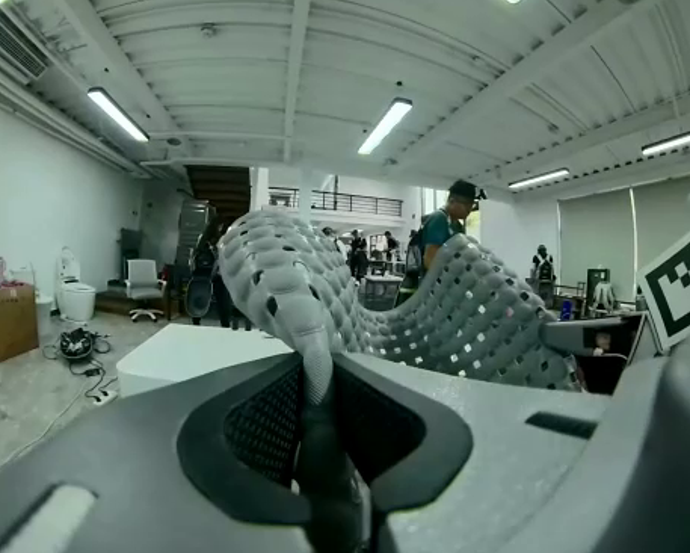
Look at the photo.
<question>Which one is farther, camera-wise: the spot at <440, 277> or the spot at <181, 225>?</question>
<answer>spot at <181, 225></answer>
<question>Nearer to camera: the spot at <425, 95>, or the spot at <492, 162>?</question>
<answer>spot at <425, 95></answer>
<question>How far back from the lens is the spot at <118, 265> in metres? Leave out the unit.</question>
<answer>3.25</answer>
<question>Farther one, the spot at <503, 132> or the spot at <180, 118>?</question>
<answer>spot at <503, 132></answer>
<question>Quick check: how far is the spot at <118, 265> from the spot at <180, 118> in metres? Leave out the unit.</question>
<answer>3.19</answer>
<question>Work out how far the spot at <492, 162> is from the spot at <503, 132>. [metres] Leave out the unit.</question>
<answer>1.11</answer>
